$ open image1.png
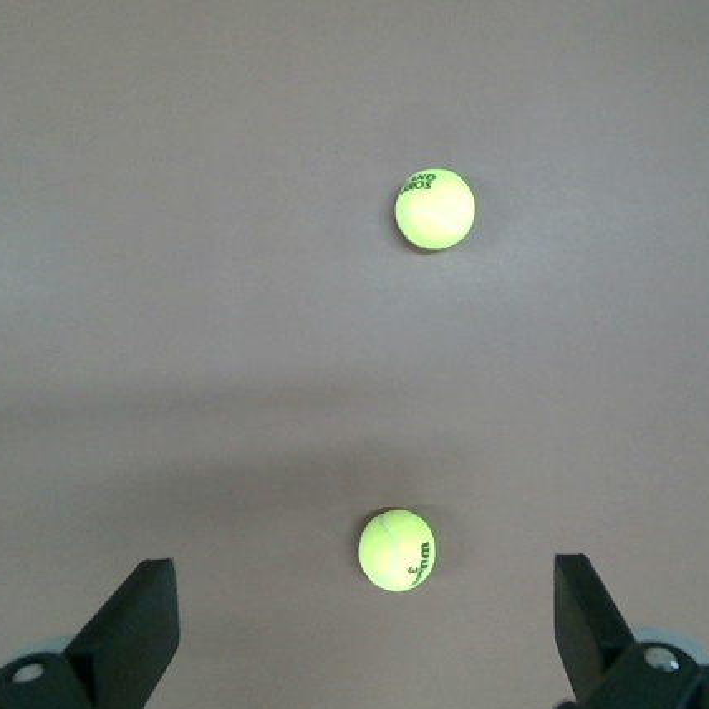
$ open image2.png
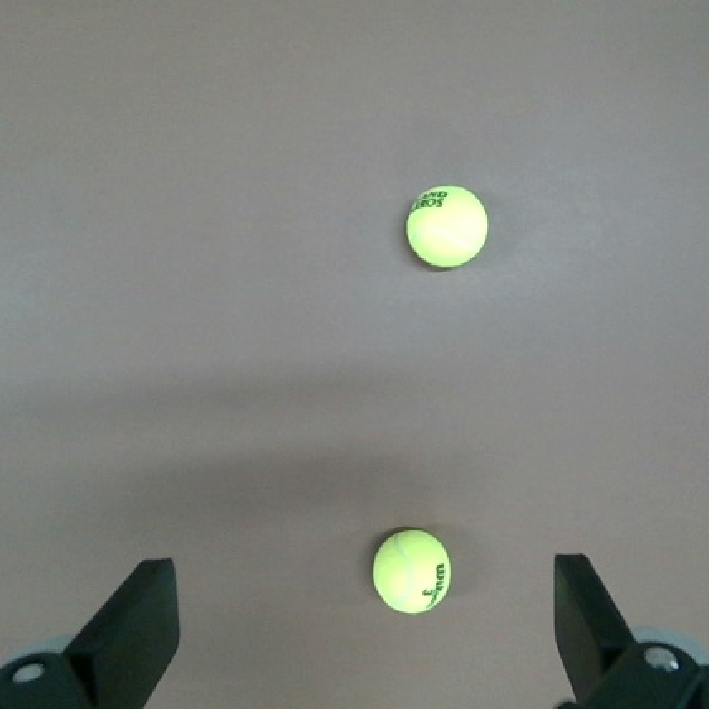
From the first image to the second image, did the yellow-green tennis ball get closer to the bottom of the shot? yes
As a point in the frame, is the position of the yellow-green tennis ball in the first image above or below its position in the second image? above
